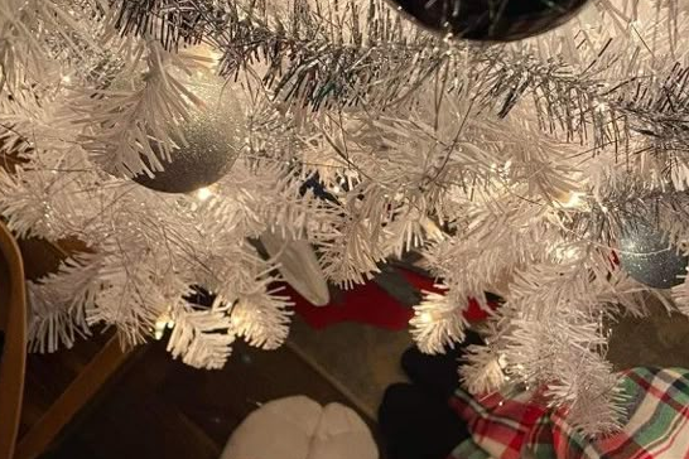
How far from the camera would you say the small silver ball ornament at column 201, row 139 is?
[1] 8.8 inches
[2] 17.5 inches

2

